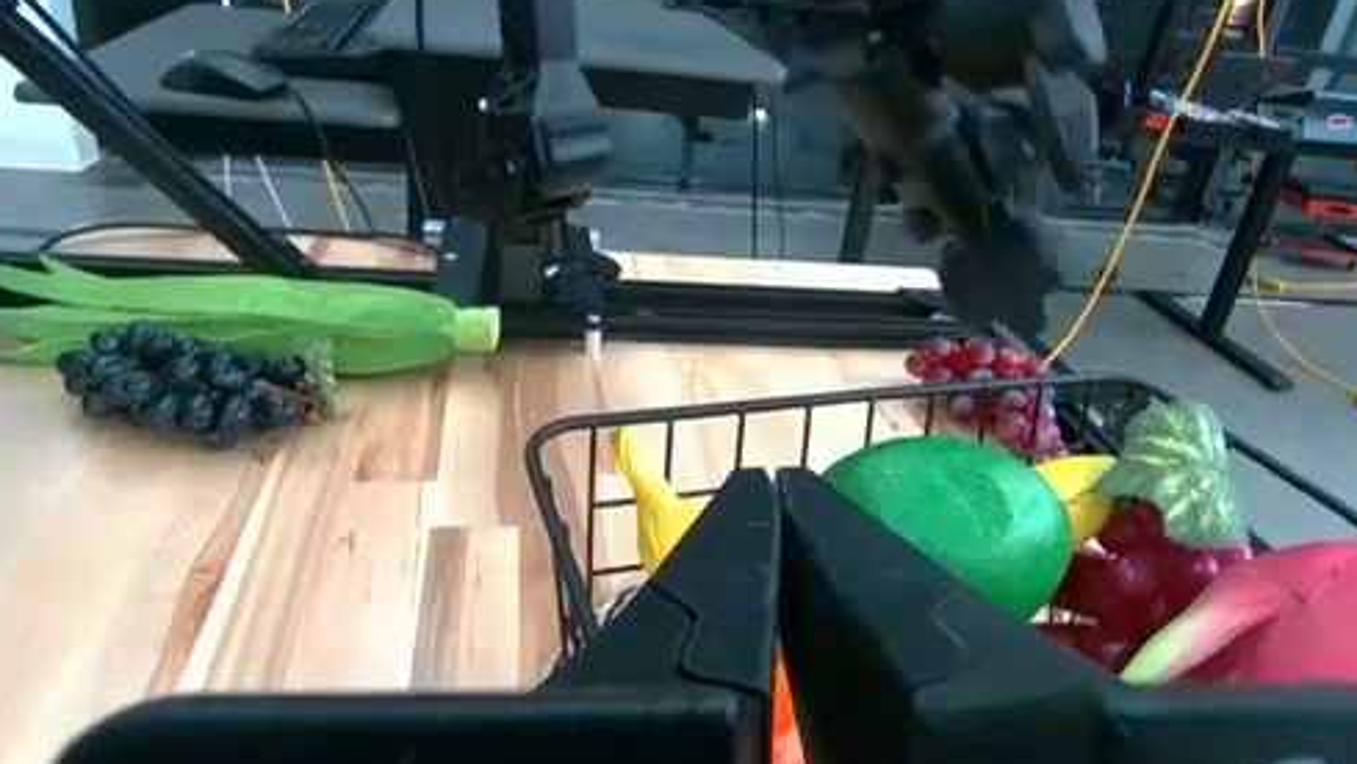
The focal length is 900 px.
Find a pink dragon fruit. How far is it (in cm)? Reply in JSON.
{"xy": [1330, 613], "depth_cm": 23.4}
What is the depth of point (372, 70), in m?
0.981
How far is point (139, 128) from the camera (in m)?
0.551
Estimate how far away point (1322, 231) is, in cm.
374.5
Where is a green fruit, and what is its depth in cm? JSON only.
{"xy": [954, 496], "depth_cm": 25.9}
